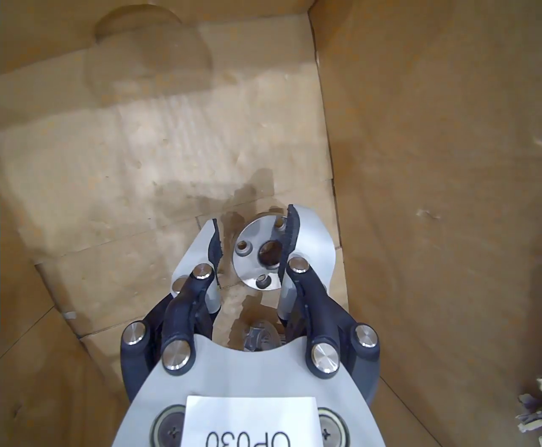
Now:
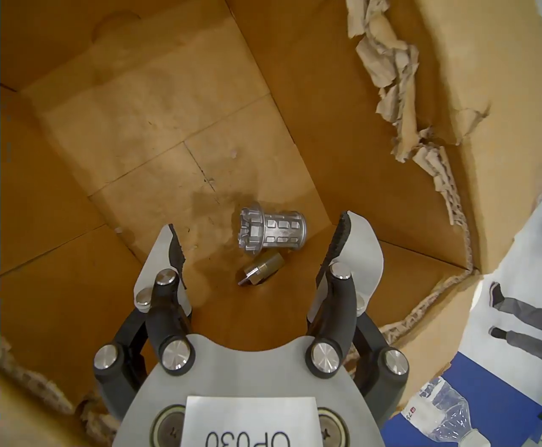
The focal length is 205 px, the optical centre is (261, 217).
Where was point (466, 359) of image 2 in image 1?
out of view
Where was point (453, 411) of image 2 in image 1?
out of view
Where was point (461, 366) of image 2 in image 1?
out of view
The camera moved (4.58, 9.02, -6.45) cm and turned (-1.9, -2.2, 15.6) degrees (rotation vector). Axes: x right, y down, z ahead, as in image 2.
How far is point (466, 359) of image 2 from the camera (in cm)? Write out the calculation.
In image 1: out of view, so can't triangulate
Estimated depth: about 56.2 cm
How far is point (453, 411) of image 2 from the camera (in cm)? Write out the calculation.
In image 1: out of view, so can't triangulate
Estimated depth: about 23.2 cm
